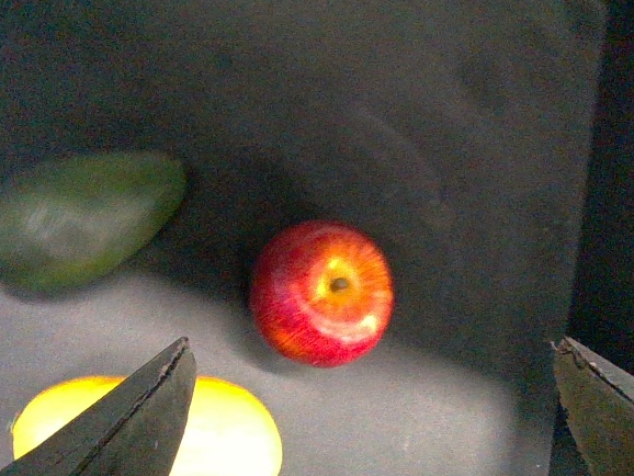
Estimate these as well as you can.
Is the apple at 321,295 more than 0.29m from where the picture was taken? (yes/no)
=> No
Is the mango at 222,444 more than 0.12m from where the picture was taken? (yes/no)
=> Yes
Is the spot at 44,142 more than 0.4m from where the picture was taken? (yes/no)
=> No
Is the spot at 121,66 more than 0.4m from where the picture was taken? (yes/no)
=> No
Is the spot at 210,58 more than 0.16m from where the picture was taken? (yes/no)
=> Yes
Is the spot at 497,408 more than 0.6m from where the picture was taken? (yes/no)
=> No
